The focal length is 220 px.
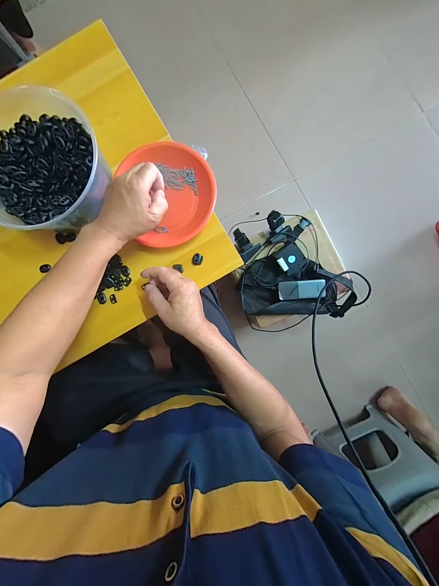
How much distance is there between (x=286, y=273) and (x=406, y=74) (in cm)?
131.9

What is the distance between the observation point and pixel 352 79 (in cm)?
127.6

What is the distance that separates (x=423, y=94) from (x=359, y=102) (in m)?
0.288

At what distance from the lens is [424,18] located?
3.483 feet

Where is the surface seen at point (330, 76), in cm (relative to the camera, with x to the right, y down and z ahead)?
(67.5, -131.2, 134.7)

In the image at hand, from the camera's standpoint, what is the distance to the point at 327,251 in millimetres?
686

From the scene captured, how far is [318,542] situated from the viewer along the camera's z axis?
189mm

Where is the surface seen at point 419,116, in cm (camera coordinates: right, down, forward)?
(88.7, -78.3, 98.5)

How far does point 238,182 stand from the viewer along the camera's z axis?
0.954 metres

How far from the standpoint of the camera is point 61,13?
1.139 m

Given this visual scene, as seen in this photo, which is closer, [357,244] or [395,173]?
[395,173]

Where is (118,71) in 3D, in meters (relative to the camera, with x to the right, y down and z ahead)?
(-0.210, -0.458, 0.460)

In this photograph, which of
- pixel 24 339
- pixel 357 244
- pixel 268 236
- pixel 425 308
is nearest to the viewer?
pixel 24 339

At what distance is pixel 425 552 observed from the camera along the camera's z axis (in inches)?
18.19

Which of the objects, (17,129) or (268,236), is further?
(268,236)

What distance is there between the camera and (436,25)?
103.5 centimetres

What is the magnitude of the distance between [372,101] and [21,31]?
172.8 centimetres

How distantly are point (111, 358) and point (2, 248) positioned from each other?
1.193 feet

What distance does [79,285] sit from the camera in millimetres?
308

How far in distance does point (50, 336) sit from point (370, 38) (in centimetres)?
200.2

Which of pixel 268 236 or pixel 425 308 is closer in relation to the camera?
pixel 268 236

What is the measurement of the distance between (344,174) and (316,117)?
438 mm

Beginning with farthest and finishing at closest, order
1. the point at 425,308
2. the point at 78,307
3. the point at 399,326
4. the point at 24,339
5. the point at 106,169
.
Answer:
the point at 399,326 > the point at 425,308 > the point at 106,169 > the point at 78,307 > the point at 24,339
